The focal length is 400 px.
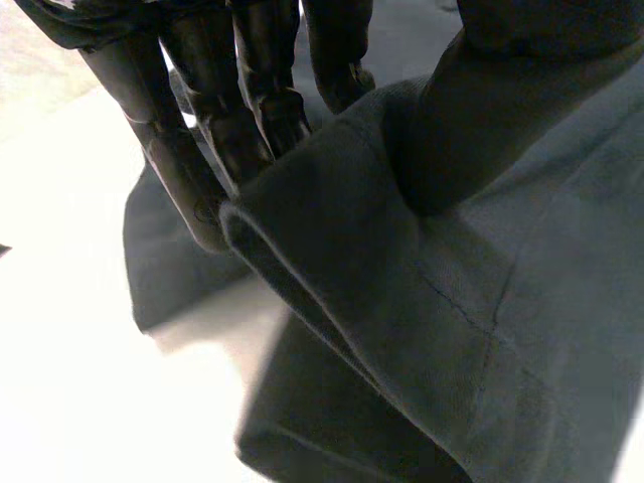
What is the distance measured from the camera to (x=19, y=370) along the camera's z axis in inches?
10.11

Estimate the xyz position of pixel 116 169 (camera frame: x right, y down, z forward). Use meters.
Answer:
(-0.206, -0.075, 0.390)

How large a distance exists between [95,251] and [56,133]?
1.040 feet

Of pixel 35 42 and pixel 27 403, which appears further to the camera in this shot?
pixel 35 42

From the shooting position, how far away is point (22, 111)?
1.900 feet

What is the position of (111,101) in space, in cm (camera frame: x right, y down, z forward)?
(-29.5, -20.0, 54.5)

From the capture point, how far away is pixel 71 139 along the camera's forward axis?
1.602 feet

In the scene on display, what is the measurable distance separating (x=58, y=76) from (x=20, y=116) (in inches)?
3.18

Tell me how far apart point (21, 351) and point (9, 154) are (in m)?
0.396

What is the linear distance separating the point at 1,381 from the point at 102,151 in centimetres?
26.5

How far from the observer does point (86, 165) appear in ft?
1.369

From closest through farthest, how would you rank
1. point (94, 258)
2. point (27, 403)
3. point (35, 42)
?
1. point (27, 403)
2. point (94, 258)
3. point (35, 42)

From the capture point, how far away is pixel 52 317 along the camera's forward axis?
28.1 cm

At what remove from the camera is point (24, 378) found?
0.831 feet

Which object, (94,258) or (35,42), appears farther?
(35,42)

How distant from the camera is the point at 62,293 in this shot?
0.293m

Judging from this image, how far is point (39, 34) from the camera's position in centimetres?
55.9

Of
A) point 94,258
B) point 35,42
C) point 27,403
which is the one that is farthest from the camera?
point 35,42

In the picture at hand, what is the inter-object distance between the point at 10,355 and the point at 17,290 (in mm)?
60

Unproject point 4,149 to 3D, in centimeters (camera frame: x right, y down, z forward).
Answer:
(-45.0, -13.5, 55.2)

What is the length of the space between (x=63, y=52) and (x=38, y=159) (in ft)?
0.703

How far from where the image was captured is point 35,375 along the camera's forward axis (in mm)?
255
